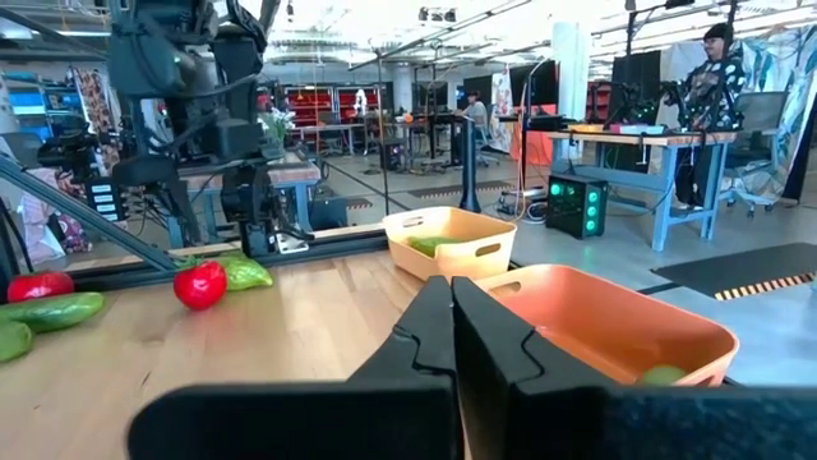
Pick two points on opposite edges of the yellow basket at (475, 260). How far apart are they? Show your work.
Actual span ≈ 19.3 cm
Edges: (389, 243), (512, 243)
Span in pixels = 512 - 389 = 123 px
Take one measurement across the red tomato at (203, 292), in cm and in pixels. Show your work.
Actual span ≈ 5.8 cm
Edges: (194, 268), (209, 307)
Span in pixels = sqrt((209 - 194)^2 + (307 - 268)^2) = 42 px
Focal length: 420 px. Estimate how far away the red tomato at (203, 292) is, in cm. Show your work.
Depth = focal length * actual span / span in pixels = 420 * 5.8 / 42 = 58.0 cm
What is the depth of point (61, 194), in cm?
61.6
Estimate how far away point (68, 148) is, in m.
1.92
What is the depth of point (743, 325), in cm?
219.6
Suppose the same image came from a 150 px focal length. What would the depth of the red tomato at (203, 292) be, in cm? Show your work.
Depth = focal length * actual span / span in pixels = 150 * 5.8 / 42 = 20.7 cm
